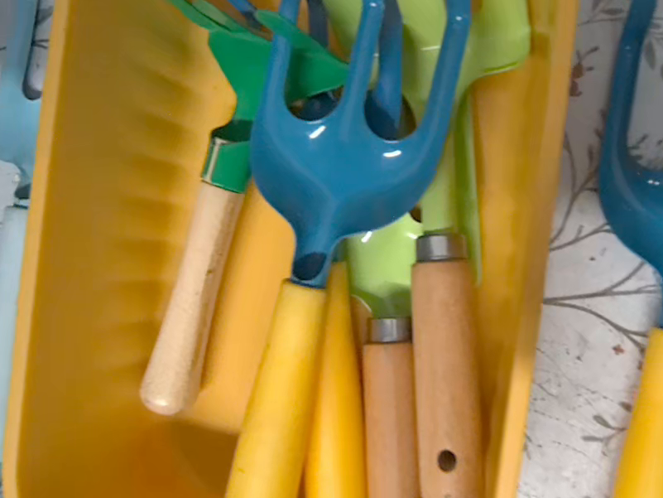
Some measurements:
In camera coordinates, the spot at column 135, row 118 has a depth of 24.0 centimeters.
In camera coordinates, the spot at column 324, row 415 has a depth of 21.5 centimeters.
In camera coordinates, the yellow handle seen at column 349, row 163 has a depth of 20.5 centimeters.
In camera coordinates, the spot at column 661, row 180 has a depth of 18.9 centimeters.
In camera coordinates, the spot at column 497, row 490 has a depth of 15.3 centimeters.
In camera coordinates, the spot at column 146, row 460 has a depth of 24.7 centimeters.
